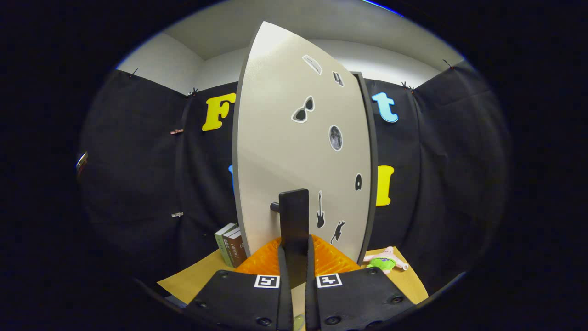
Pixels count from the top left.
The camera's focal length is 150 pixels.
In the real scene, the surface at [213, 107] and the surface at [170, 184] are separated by 72 centimetres, point to point.
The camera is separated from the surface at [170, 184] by 78 centimetres.
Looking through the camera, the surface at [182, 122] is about 86 centimetres away.
